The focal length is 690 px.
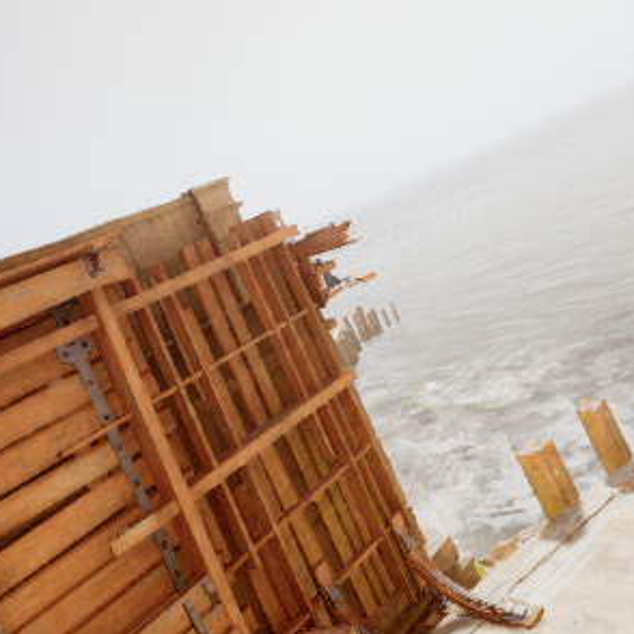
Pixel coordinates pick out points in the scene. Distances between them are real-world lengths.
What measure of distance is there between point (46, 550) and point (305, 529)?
2894 millimetres

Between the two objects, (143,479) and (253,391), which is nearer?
(143,479)

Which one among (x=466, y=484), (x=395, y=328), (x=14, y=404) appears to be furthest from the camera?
(x=395, y=328)

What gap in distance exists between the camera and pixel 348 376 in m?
8.52

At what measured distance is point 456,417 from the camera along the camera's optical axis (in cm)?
2272

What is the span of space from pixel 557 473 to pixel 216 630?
18.6ft

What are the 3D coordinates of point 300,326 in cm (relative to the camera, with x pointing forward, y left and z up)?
(856, 23, -7)

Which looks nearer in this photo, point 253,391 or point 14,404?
point 14,404

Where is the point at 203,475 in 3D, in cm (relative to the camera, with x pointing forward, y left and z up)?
(701, 113, -148)

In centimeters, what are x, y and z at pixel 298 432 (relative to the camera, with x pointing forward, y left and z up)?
(823, 25, -124)

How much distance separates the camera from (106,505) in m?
6.52

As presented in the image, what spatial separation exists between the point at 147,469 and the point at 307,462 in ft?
6.70

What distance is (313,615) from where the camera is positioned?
762 centimetres

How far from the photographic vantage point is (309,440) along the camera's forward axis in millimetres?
8308

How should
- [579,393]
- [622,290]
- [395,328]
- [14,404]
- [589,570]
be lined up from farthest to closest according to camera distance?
[395,328], [622,290], [579,393], [589,570], [14,404]

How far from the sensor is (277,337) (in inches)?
316

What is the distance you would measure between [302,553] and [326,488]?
0.74 m

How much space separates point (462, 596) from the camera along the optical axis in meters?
8.35

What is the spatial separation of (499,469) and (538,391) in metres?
3.95

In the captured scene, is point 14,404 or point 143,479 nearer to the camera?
point 14,404

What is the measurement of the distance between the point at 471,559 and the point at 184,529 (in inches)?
161

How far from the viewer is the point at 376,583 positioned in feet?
28.1

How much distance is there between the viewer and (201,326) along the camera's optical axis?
25.4 feet
